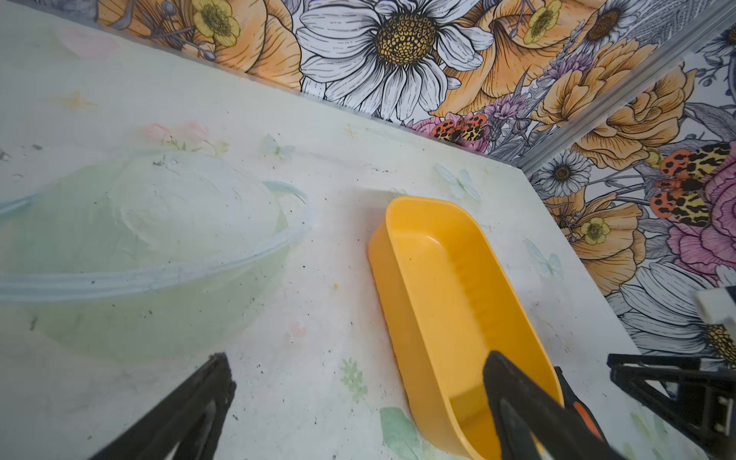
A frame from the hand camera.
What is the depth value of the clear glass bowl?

The picture puts the clear glass bowl at a depth of 216 millimetres.

